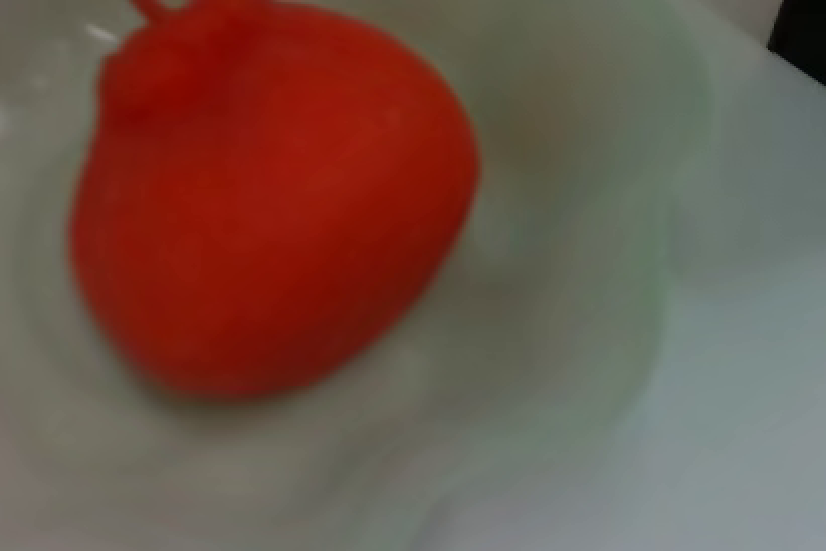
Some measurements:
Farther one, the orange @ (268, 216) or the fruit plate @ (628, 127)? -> The fruit plate, by depth.
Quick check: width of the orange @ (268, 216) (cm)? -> Around 7.6 cm, I'd say.
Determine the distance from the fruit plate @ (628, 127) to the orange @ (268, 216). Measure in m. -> It comes to 0.090 m.
